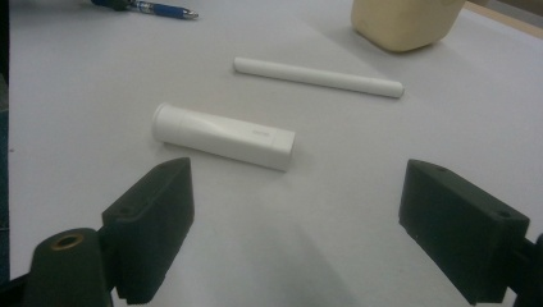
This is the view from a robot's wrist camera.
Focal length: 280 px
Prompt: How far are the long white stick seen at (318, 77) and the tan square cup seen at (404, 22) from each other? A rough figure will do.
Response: 10cm

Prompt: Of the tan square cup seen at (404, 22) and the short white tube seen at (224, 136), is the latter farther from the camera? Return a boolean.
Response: false

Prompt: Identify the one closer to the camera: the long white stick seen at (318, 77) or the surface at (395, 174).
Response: the surface at (395, 174)

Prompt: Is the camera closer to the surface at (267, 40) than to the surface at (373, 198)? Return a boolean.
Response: false

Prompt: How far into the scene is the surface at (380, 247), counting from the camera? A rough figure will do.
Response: 15cm

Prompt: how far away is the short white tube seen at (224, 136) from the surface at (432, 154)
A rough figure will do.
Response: 14cm

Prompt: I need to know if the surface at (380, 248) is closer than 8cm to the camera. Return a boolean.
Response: false

